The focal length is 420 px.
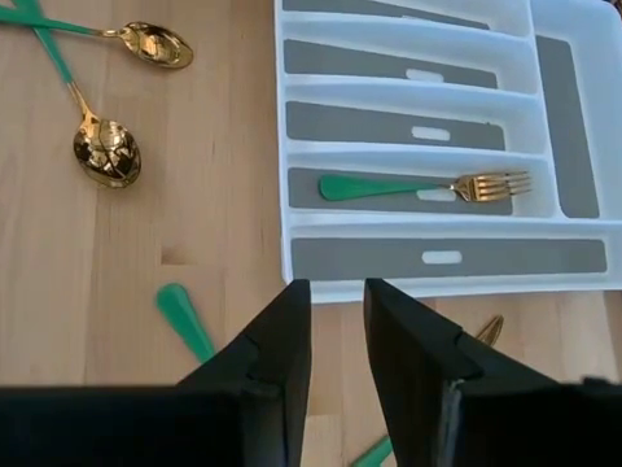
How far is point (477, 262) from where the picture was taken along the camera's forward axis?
1.307 feet

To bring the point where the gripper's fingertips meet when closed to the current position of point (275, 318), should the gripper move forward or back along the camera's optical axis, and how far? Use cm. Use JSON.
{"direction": "back", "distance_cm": 2.9}

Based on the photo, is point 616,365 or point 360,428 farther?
point 616,365

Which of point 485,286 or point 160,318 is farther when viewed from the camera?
point 485,286

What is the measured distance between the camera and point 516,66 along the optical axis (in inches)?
16.57

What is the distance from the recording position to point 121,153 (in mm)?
292

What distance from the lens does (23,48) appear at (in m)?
0.300

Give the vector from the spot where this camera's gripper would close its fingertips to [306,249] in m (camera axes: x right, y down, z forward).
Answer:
(-0.011, -0.005, 0.231)

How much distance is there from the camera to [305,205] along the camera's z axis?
0.348 meters

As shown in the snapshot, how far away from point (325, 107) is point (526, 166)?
0.664 ft

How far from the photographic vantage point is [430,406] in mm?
68

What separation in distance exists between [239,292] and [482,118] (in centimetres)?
29.3

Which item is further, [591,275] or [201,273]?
[591,275]

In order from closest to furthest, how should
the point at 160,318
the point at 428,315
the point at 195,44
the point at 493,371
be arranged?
the point at 493,371
the point at 428,315
the point at 160,318
the point at 195,44

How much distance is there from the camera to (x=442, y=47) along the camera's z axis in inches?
16.10

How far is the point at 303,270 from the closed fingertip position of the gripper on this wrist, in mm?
228

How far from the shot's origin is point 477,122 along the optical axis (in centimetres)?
42.0

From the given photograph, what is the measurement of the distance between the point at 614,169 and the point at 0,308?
0.572 metres

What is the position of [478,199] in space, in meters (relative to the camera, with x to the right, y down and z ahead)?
(0.158, -0.033, 0.401)

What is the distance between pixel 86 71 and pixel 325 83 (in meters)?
0.189

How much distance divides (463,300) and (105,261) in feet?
1.005

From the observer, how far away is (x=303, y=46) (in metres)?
0.374

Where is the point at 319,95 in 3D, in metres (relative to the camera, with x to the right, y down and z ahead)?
(0.007, -0.119, 0.363)

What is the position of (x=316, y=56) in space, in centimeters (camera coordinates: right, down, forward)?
(0.5, -15.9, 37.6)

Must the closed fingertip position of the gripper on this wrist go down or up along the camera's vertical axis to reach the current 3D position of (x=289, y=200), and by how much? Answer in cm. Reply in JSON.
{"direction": "up", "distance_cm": 4.5}

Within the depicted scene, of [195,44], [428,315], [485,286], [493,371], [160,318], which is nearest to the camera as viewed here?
[493,371]

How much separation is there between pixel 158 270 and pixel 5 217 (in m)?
0.107
